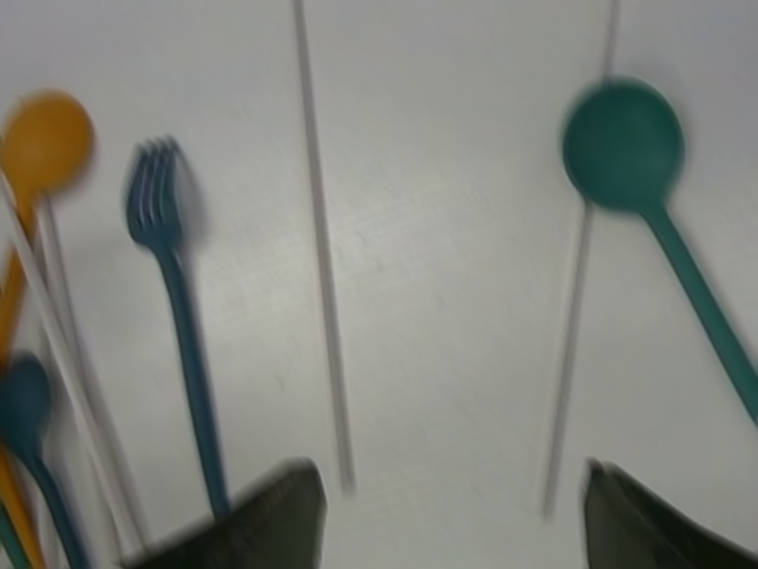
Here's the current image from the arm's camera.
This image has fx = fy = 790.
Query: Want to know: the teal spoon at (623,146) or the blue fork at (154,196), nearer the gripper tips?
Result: the teal spoon
